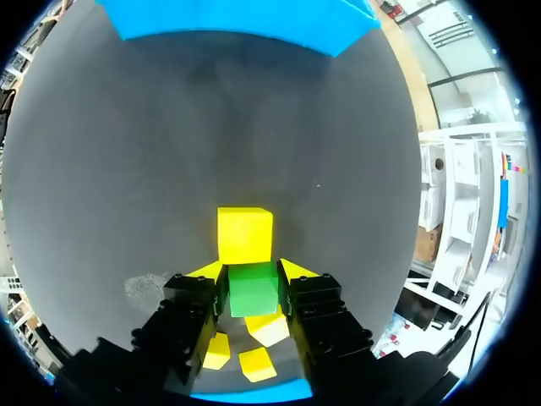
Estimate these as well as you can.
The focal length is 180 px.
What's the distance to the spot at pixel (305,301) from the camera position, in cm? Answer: It's roughly 6.8 cm from the lens.
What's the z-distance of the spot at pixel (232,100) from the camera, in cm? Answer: Around 11.2 cm.
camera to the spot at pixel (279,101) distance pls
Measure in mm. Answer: The camera is 119 mm from the spot at pixel (279,101).
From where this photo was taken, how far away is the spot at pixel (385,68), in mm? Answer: 142 mm from the camera.
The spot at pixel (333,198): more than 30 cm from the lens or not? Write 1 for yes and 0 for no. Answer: 0
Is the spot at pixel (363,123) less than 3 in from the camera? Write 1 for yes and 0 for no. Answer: 0
